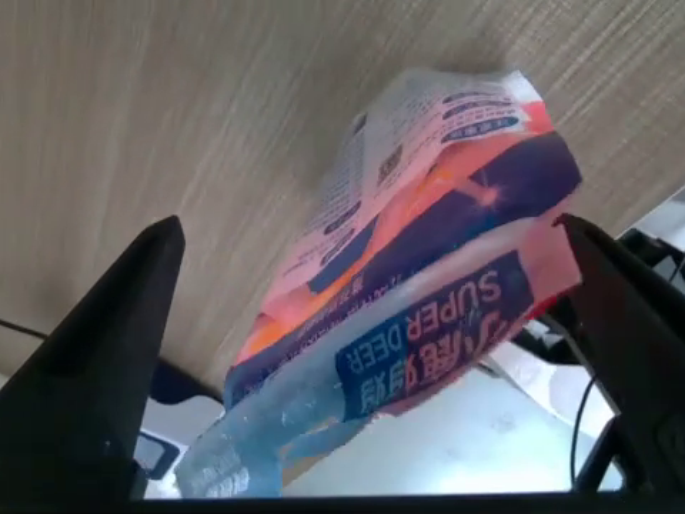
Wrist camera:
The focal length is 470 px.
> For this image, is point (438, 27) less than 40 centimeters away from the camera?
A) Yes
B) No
A
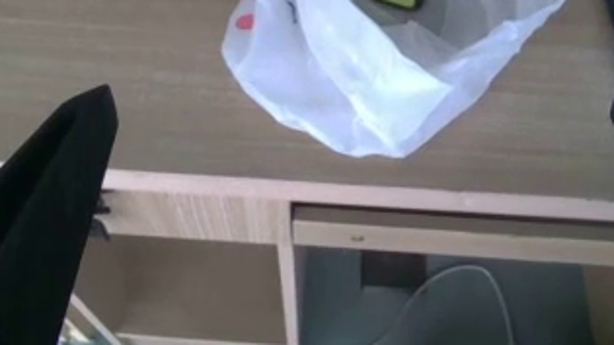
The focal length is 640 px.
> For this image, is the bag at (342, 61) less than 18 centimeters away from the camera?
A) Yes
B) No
B
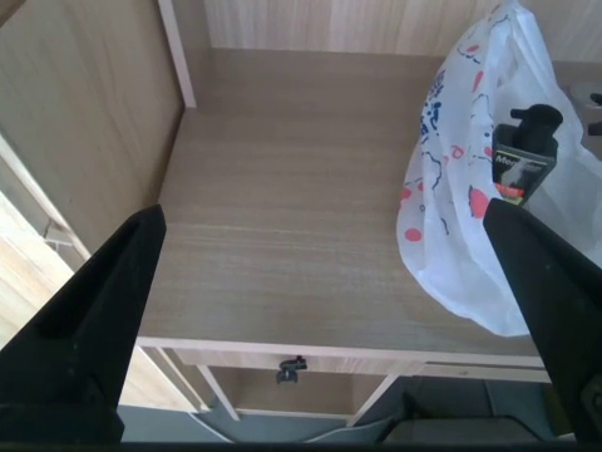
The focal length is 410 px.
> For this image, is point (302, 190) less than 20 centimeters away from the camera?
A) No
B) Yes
A
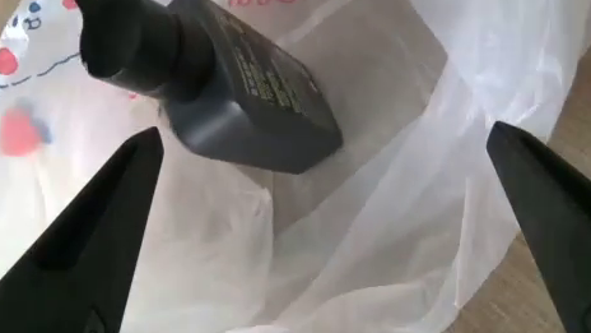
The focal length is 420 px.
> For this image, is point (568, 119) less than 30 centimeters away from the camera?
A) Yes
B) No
A
